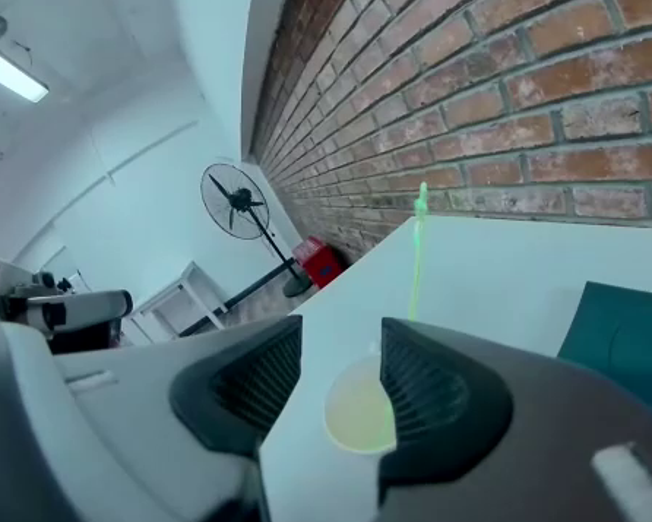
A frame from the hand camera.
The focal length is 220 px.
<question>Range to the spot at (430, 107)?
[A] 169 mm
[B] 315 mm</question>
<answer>B</answer>
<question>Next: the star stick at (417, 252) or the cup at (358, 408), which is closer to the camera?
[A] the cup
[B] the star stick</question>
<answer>A</answer>
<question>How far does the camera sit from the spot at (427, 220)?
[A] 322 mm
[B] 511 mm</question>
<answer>B</answer>
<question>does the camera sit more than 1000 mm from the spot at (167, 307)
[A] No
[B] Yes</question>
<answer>B</answer>
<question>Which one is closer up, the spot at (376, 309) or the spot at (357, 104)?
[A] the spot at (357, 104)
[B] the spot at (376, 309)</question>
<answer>B</answer>
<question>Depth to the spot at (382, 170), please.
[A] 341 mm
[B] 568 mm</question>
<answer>B</answer>
